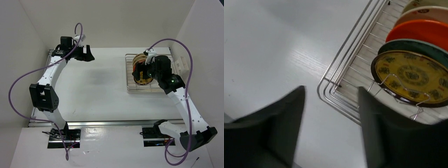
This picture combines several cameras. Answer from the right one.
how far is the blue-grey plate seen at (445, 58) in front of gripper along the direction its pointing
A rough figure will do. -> 9 centimetres
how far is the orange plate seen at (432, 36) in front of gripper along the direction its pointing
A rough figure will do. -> 13 centimetres
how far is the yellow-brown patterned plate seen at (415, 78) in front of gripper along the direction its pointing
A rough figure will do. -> 10 centimetres
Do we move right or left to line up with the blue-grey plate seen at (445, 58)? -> right
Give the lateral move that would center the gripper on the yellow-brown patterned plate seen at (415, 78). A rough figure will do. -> right 15 centimetres
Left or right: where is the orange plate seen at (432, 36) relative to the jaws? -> right
